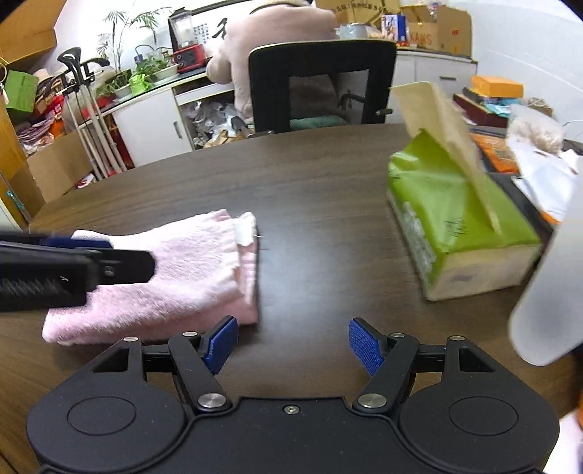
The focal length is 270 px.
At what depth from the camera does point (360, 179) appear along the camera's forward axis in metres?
0.313

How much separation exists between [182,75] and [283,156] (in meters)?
1.361

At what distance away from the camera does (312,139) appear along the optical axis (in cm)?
40.7

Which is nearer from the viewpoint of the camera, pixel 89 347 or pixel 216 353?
pixel 216 353

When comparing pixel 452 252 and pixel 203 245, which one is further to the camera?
pixel 203 245

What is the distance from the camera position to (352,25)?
1023mm

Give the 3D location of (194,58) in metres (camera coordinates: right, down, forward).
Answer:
(-0.600, -1.191, 1.242)

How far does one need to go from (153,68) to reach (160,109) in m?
0.313

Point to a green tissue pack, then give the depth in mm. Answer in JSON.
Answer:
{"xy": [449, 219], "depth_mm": 167}

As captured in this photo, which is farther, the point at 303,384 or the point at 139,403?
the point at 303,384

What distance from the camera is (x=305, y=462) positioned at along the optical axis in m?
0.039

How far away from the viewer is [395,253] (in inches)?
9.00

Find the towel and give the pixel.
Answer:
(174, 278)

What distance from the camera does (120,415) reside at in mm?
44

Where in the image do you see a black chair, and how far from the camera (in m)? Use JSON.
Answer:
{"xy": [320, 84], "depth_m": 0.692}

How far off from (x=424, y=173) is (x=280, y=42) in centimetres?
75.9

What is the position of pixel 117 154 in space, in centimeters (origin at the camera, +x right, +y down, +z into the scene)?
(-101.6, -58.6, 125.0)

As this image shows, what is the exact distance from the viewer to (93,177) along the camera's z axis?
1.346 meters

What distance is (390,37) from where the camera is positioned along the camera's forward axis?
3.686ft
